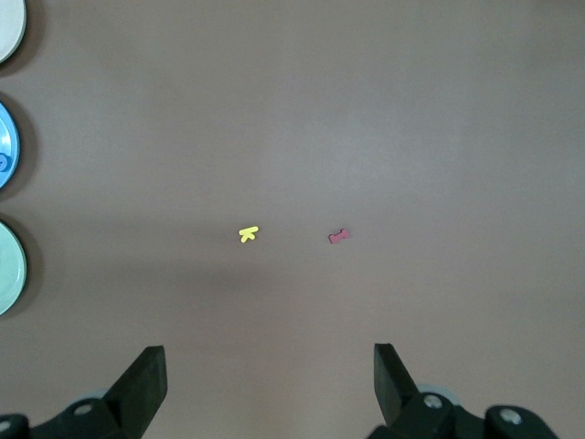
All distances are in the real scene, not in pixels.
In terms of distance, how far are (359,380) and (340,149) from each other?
0.419m

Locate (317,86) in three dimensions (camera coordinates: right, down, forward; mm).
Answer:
(39, -226, 592)

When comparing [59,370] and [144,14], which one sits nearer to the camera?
[144,14]

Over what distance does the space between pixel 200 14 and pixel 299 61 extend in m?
0.180

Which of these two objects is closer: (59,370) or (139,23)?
(139,23)

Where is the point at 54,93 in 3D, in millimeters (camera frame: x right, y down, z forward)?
(-405, -215, 591)

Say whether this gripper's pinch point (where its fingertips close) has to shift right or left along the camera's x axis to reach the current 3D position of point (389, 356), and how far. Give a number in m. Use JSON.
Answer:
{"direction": "right", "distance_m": 0.047}

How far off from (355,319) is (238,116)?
16.16 inches

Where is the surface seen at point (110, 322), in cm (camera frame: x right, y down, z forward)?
(-33.2, 18.3, 63.3)

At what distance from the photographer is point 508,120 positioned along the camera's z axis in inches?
23.58

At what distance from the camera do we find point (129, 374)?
0.404ft

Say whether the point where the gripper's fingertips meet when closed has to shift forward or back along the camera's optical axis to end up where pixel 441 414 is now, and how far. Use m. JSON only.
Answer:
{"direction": "back", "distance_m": 0.066}

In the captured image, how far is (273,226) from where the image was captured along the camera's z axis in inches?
24.29

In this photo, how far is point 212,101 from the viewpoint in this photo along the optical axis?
23.39 inches

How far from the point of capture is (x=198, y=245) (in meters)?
0.619

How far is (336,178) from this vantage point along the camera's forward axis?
0.609 meters

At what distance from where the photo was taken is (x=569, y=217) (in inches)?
24.28

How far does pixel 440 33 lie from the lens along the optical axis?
1.915 ft

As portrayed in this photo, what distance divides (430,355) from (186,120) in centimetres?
60.2

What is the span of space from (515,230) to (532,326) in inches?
7.22

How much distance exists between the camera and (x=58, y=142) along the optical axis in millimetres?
599

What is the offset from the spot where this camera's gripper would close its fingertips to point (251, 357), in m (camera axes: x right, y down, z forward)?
(-0.067, 0.188, 0.478)

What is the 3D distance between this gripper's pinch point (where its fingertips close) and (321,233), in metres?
0.460

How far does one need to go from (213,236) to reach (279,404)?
0.336m
